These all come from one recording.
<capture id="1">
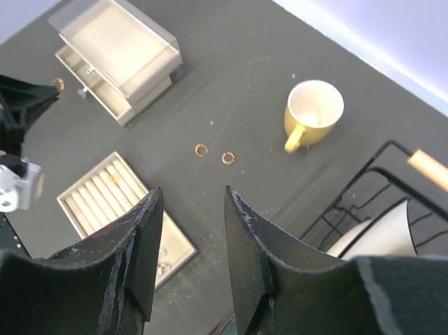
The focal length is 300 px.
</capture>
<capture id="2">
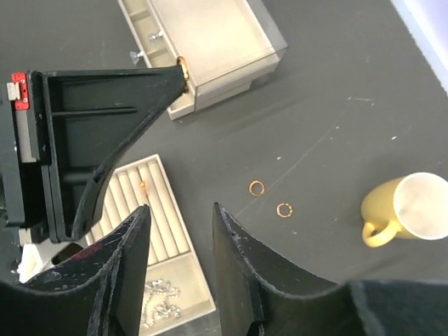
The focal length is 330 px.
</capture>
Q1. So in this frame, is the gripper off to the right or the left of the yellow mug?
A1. Left

